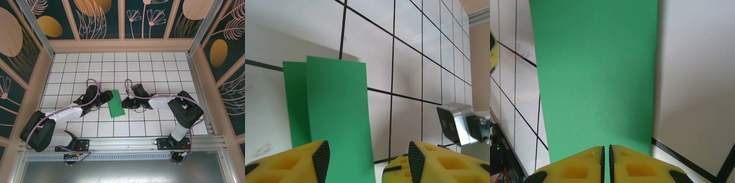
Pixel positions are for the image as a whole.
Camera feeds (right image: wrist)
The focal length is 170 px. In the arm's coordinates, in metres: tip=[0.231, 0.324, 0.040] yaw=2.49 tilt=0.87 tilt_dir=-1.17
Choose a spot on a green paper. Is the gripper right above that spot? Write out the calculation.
Green paper: pixel (595, 70)
Where the gripper would land: (632, 143)
Error right in the image ≈ -0.023 m
Error up in the image ≈ 0.049 m
Image right, in the arm's axes = (cos(yaw), sin(yaw)) = (cos(2.49), sin(2.49)) = (-0.795, 0.606)
Image up, in the arm's axes = (-sin(yaw), cos(yaw)) = (-0.606, -0.795)
Move = error right · image right + error up · image up = -0.023 · (-0.795, 0.606) + 0.049 · (-0.606, -0.795) = (-0.011, -0.053) m
Target = tip + move = (0.231, 0.324) + (-0.011, -0.053) = (0.220, 0.271) m
Length of the move = √((-0.011)² + (-0.053)²) = 0.054 m
Lined up (within 0.02 m)? 0.054 ≥ 0.02, so no
